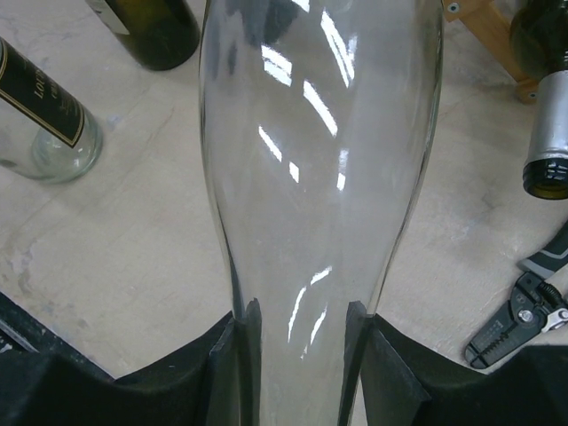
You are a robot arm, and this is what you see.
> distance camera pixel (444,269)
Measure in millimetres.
275 mm
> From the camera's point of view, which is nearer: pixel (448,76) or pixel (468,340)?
pixel (468,340)
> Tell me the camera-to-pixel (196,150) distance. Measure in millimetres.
351 mm
